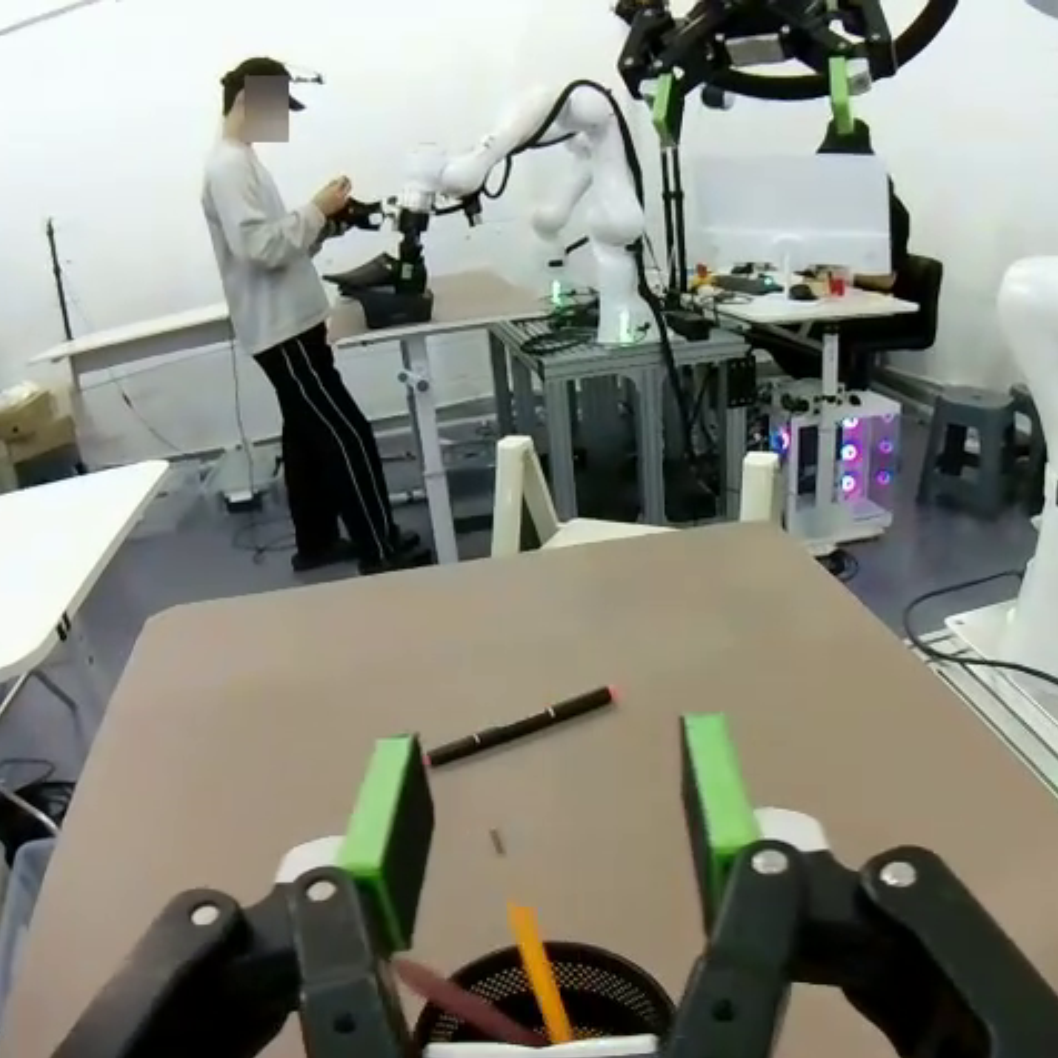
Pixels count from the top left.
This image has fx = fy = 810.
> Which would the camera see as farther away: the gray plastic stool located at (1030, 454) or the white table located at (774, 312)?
the gray plastic stool
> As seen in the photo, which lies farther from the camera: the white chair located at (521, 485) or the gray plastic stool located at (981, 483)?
the gray plastic stool
